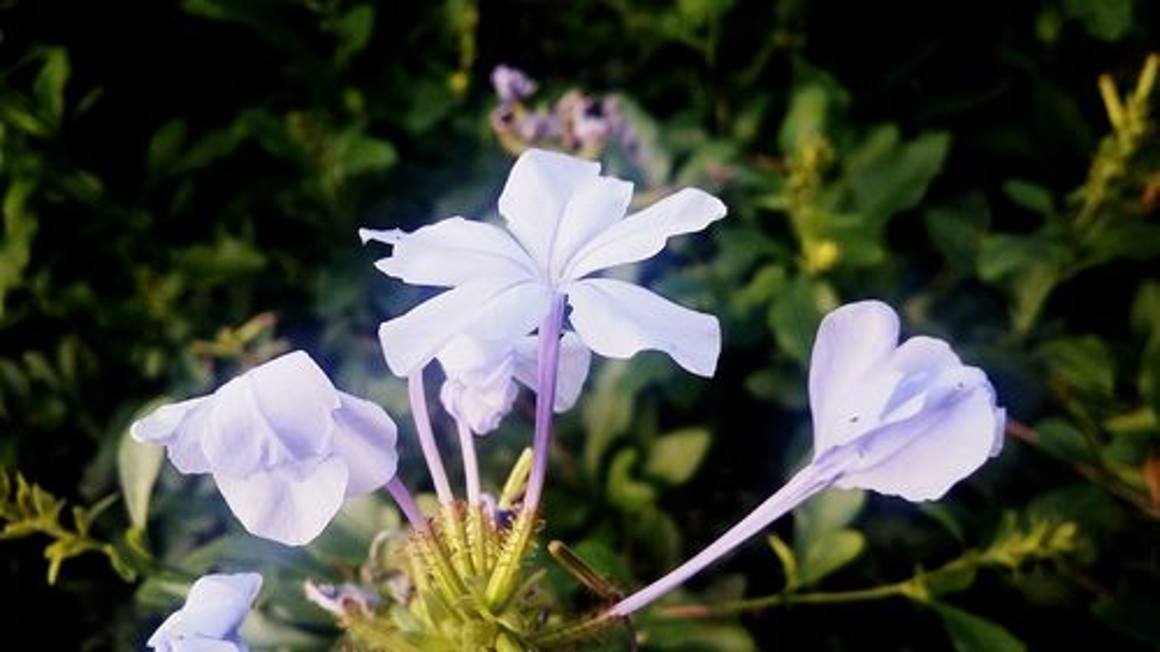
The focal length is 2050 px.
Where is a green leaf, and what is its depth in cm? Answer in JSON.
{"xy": [138, 474], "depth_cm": 25.4}
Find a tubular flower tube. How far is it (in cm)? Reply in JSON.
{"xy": [873, 428], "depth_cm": 18.6}
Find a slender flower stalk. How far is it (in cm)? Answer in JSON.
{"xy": [731, 537], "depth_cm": 19.4}
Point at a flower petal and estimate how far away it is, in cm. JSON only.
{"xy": [451, 254], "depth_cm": 19.0}
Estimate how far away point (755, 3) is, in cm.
33.2
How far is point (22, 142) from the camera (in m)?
0.279
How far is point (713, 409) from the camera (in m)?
0.310
